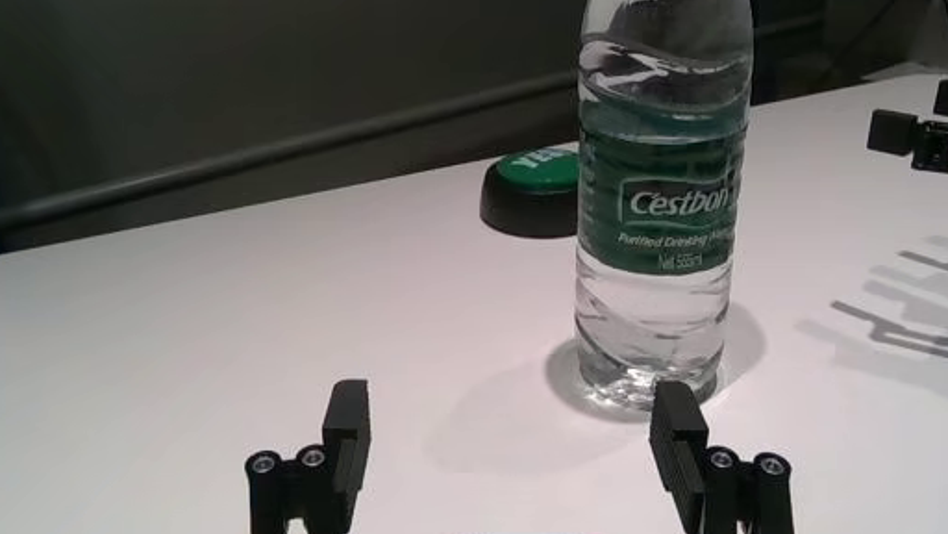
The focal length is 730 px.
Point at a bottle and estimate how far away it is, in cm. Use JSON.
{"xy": [667, 25], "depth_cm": 25.0}
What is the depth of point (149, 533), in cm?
27.0
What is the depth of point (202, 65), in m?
0.935
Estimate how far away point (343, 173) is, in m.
1.108
